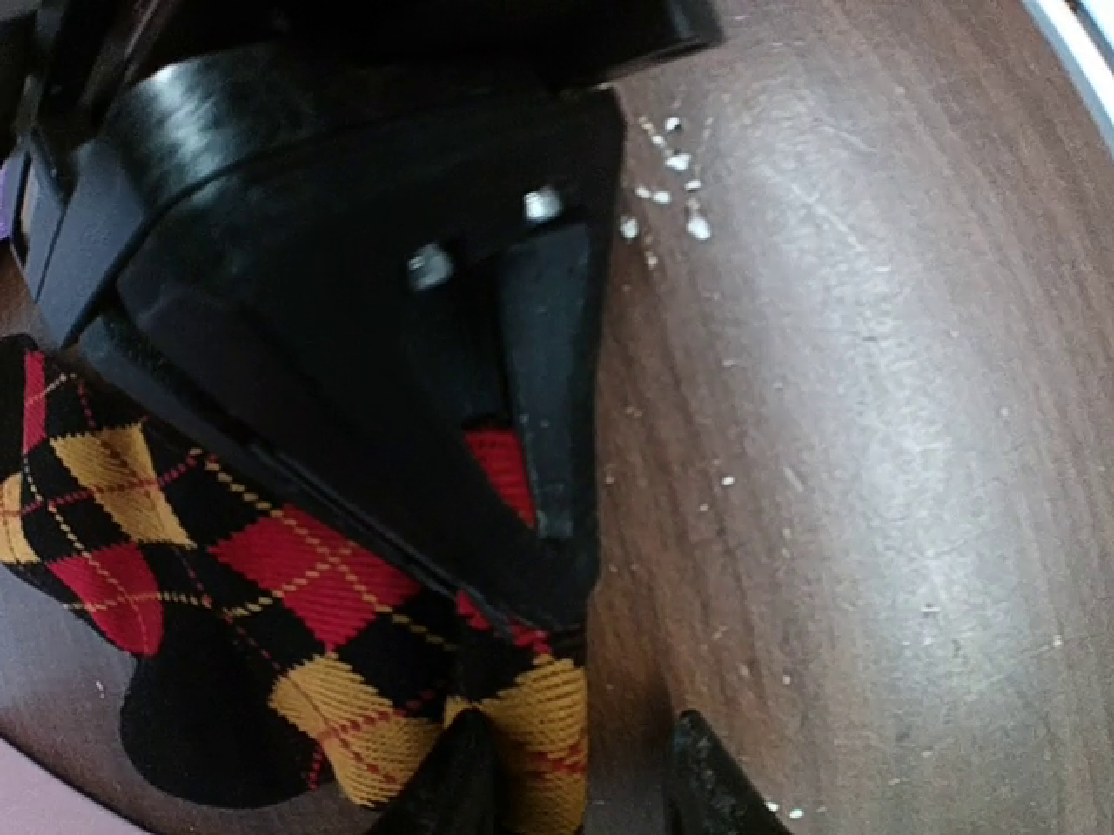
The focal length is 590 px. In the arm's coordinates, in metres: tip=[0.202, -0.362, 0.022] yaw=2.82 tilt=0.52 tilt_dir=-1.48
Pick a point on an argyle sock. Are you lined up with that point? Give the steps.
Argyle sock: at (300, 665)
Going straight down, the gripper lands at: (578, 738)
Error right in the picture ≈ -0.059 m
Error up in the picture ≈ 0.004 m
Picture right, in the arm's axes = (cos(yaw), sin(yaw)) = (cos(2.82), sin(2.82)) = (-0.949, 0.316)
Picture up, in the arm's axes = (-sin(yaw), cos(yaw)) = (-0.316, -0.949)
Move = error right * picture right + error up * picture up = -0.059 * (-0.949, 0.316) + 0.004 * (-0.316, -0.949) = (0.055, -0.022) m
Target = tip + move = (0.202, -0.362) + (0.055, -0.022) = (0.257, -0.384) m
Length of the move = sqrt(0.055^2 + (-0.022)^2) = 0.059 m
Lined up (within 0.02 m)? 0.059 >= 0.02, so no
